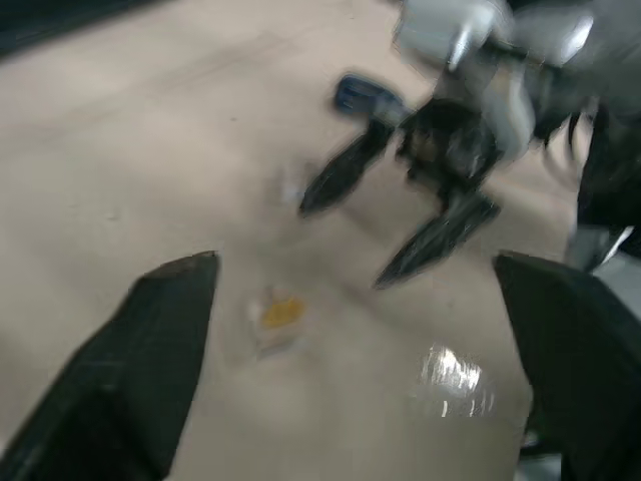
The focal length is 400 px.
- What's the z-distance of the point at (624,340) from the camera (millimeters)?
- Measured from the camera, the point at (624,340) is 60 millimeters away.
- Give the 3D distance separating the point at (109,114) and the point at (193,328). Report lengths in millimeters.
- A string stretched from the point at (109,114) to the point at (193,328) would measure 311 millimeters.
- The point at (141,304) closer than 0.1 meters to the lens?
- Yes
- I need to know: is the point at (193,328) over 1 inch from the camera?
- Yes
